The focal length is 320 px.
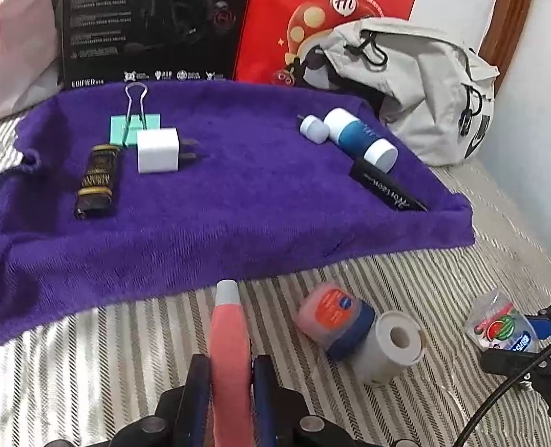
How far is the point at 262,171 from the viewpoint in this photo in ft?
0.808

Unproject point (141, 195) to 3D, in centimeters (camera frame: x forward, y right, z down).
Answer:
(19.4, -8.7, -2.1)

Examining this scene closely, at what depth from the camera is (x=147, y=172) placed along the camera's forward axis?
0.208 metres

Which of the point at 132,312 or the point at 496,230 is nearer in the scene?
the point at 132,312

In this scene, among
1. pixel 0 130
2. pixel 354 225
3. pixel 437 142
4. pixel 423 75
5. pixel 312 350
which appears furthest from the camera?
pixel 437 142

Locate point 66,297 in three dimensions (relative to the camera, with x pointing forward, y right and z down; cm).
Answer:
(12.4, -10.0, 3.2)

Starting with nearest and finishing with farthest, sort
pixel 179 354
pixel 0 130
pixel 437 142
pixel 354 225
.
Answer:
pixel 179 354 → pixel 354 225 → pixel 0 130 → pixel 437 142

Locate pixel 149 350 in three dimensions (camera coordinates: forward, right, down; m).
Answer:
(0.128, -0.058, 0.058)

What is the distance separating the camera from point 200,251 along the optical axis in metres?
0.143

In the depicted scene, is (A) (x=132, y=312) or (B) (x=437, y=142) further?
(B) (x=437, y=142)

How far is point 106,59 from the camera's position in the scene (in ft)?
0.968

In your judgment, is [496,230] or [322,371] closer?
[322,371]

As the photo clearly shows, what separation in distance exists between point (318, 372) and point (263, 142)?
205 mm

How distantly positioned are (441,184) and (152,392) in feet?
0.909

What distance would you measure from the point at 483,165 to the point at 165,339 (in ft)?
2.056

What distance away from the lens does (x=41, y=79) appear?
0.261 metres

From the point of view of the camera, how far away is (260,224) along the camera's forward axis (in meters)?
0.152

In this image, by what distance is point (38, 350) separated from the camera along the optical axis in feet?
0.357

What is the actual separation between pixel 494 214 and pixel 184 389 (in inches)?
17.43

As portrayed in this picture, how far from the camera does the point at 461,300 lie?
0.215 metres

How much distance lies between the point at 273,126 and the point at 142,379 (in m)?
0.262

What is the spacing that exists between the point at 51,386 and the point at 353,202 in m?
0.238

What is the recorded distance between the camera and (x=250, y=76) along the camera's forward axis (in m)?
0.369
